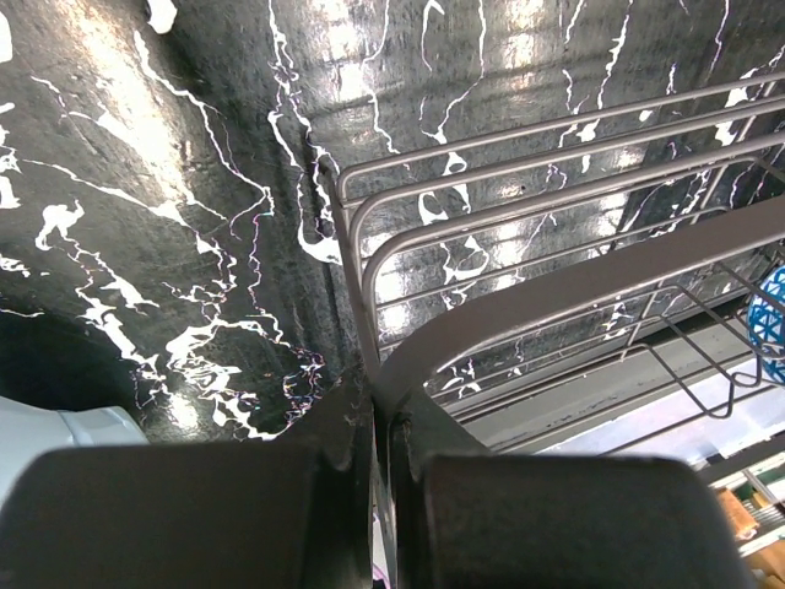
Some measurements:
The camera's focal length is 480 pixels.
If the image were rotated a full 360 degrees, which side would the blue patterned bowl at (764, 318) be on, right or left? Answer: Right
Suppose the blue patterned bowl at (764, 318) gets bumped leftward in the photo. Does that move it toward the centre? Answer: Yes
